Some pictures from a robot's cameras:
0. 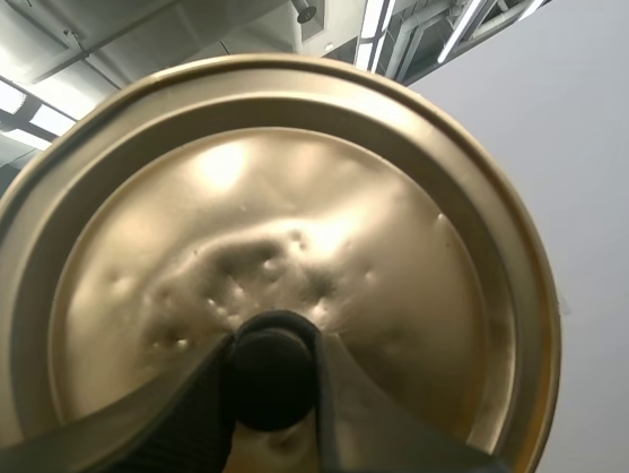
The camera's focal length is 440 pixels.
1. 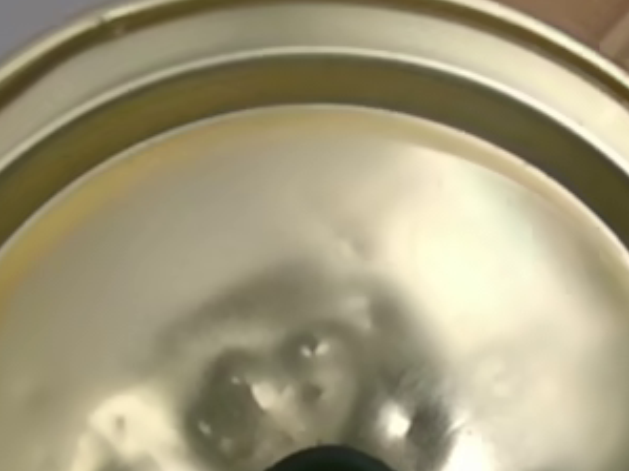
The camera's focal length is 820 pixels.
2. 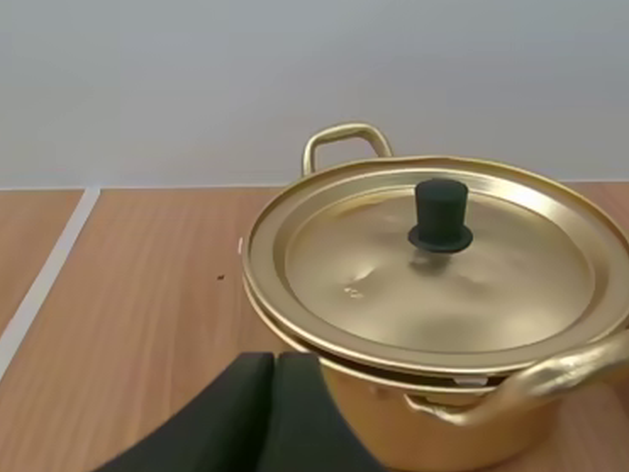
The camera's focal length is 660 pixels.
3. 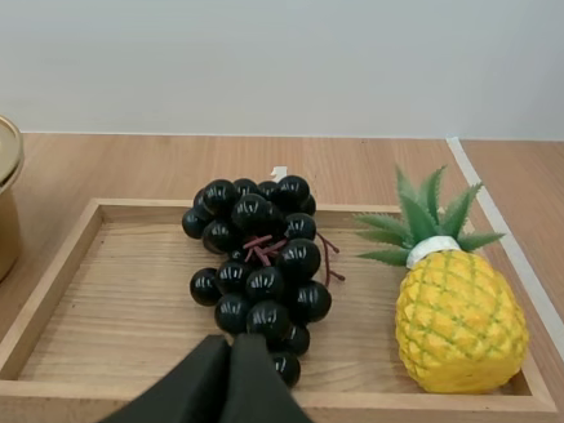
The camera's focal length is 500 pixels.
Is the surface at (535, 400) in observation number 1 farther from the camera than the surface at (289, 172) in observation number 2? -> No.
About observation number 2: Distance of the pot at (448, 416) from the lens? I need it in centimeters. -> 22.7 cm.
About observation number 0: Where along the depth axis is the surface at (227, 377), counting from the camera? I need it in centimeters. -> 11.4 cm.
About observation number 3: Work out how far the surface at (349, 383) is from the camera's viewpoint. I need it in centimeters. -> 24.5 cm.
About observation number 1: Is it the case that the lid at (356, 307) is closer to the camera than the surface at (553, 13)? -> Yes.
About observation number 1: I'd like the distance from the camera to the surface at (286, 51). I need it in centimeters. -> 13.2 cm.
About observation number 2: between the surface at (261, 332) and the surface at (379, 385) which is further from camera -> The surface at (261, 332).
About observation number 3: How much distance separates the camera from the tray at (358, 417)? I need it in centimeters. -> 22.0 cm.
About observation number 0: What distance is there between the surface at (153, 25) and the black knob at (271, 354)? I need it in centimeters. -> 274.6 cm.
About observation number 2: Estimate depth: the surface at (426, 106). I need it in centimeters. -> 46.9 cm.
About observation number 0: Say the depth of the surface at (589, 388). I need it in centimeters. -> 46.8 cm.
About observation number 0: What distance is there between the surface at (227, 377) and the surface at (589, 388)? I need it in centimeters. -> 49.7 cm.
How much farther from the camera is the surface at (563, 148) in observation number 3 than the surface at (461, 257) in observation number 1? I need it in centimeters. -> 33.3 cm.
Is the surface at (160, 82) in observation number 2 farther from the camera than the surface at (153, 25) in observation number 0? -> No.
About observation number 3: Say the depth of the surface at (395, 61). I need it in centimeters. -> 44.1 cm.
